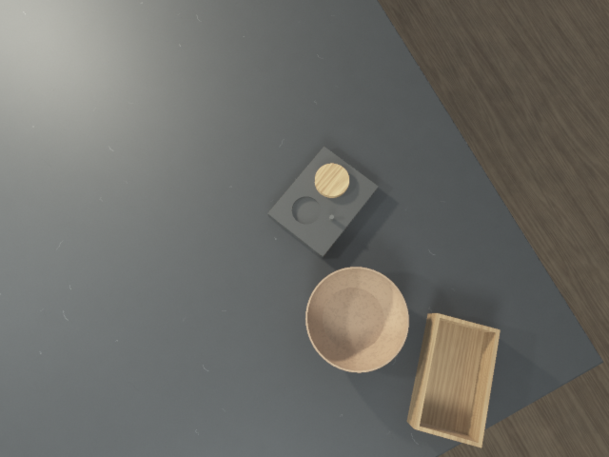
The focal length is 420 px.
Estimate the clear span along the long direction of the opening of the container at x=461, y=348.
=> 0.100 m
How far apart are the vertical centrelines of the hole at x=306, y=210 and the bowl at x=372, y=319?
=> 0.121 m
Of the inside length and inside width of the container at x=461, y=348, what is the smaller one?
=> 0.054 m
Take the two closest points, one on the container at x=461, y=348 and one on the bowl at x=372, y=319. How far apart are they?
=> 0.026 m
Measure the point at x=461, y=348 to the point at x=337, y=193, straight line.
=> 0.201 m
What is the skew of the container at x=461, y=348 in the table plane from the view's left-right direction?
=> 75 degrees
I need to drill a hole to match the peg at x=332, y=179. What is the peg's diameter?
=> 0.036 m
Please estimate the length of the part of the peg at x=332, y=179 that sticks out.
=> 0.007 m
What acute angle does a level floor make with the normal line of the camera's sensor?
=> 77 degrees
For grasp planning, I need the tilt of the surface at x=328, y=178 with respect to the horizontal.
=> 0 degrees
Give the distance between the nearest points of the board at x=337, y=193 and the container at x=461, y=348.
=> 0.120 m
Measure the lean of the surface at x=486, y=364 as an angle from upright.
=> 2 degrees
